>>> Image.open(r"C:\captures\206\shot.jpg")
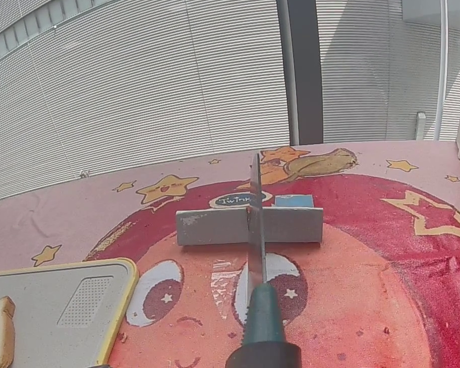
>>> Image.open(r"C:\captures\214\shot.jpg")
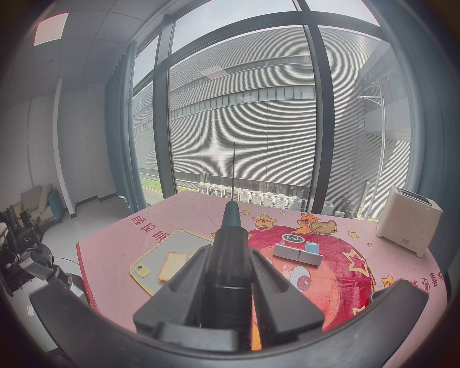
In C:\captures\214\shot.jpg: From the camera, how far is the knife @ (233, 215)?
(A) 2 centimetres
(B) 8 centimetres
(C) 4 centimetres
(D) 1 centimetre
B
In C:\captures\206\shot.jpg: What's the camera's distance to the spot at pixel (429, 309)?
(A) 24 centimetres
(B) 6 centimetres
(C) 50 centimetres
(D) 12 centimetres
D
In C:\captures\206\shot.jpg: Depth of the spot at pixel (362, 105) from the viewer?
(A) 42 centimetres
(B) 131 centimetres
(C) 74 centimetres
C
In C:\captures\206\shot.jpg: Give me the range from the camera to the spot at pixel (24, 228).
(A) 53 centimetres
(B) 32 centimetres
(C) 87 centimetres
B
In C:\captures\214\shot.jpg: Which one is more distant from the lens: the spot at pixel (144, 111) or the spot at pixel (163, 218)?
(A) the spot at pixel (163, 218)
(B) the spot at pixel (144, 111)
B
